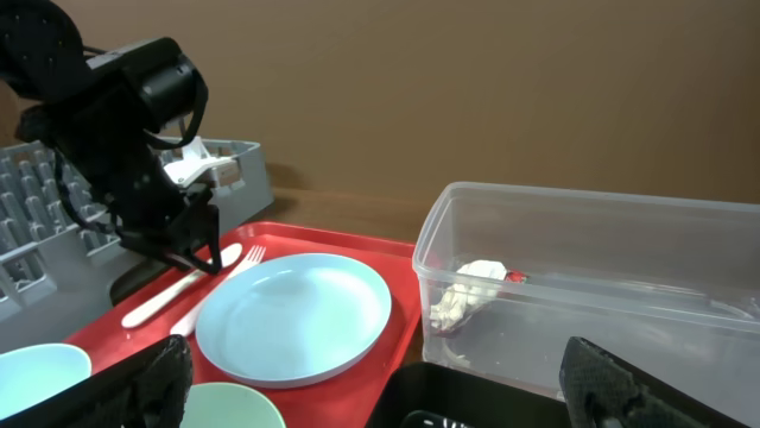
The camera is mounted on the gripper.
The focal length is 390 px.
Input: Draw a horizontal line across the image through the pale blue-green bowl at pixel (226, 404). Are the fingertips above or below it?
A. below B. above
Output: B
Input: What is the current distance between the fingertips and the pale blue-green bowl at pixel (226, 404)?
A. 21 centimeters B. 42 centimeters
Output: A
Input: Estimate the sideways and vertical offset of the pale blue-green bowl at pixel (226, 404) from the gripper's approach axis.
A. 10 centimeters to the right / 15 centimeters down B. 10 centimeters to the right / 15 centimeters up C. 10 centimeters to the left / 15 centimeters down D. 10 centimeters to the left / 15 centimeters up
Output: C
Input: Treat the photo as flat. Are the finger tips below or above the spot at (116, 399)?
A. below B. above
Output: B
